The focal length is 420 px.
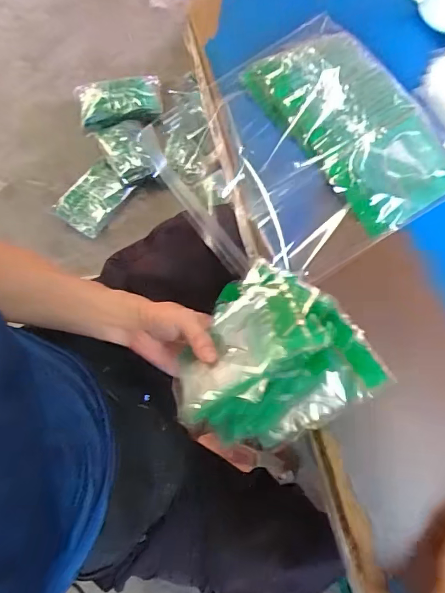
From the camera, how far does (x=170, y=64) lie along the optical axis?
1511mm

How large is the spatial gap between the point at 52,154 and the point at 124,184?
303 millimetres

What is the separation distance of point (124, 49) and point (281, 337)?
158.5cm

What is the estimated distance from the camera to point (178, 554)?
1.877 ft

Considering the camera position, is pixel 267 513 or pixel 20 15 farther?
pixel 20 15

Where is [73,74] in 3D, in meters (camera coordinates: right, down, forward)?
(-0.546, -0.817, 1.507)

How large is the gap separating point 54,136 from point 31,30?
1.956 feet

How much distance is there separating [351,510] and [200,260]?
0.326 meters

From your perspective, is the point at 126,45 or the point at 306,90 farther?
the point at 126,45

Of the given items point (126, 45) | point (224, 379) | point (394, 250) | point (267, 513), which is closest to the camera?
point (224, 379)

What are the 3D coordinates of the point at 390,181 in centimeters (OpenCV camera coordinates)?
(20.1, -13.8, 50.7)

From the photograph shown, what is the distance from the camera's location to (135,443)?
21.01 inches

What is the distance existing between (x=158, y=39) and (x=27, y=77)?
0.502m

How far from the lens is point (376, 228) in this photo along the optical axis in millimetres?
502

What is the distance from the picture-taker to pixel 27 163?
4.525ft

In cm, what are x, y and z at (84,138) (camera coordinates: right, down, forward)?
(-45.6, -52.2, 135.9)

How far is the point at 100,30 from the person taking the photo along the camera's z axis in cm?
158.6

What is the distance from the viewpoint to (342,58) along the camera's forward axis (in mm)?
542

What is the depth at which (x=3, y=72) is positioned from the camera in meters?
1.499

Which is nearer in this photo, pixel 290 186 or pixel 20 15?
pixel 290 186

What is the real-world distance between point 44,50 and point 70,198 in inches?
29.41

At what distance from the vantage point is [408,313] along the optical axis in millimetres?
495

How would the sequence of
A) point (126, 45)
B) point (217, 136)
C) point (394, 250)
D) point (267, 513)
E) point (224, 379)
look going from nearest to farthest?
point (224, 379)
point (394, 250)
point (217, 136)
point (267, 513)
point (126, 45)
